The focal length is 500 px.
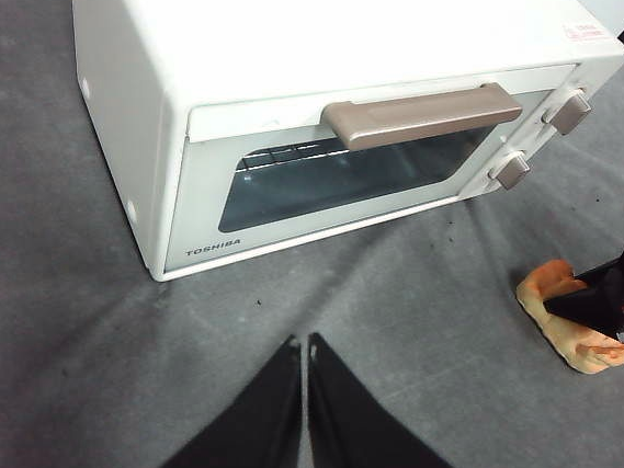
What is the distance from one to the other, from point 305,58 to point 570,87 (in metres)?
0.244

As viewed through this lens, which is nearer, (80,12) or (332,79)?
(332,79)

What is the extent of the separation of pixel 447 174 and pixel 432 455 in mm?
404

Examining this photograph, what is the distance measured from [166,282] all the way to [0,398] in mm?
129

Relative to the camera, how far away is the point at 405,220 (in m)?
0.504

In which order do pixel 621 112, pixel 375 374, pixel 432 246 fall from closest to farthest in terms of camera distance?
pixel 375 374, pixel 432 246, pixel 621 112

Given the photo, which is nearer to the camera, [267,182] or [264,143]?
[264,143]

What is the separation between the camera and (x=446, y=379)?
417mm

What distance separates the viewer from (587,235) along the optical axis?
580 millimetres

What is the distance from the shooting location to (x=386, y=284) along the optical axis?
0.452m

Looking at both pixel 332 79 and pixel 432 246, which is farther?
pixel 432 246

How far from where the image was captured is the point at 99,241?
0.390m

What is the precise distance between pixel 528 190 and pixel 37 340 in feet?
1.719

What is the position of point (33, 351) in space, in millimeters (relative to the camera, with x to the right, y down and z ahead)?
(-186, 78, 332)

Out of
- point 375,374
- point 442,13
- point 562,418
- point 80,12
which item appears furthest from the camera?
point 562,418

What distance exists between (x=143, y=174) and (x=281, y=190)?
157mm

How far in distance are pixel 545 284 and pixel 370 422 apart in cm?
44.3

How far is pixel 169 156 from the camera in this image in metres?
0.246

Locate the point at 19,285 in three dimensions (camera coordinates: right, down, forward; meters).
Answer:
(-0.208, 0.037, 0.353)

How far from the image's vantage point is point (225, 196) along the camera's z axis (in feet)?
0.995

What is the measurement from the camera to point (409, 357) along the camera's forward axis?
1.370 feet

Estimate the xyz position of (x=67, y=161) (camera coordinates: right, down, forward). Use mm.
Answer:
(-208, -62, 422)

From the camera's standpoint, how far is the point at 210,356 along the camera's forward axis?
367 mm
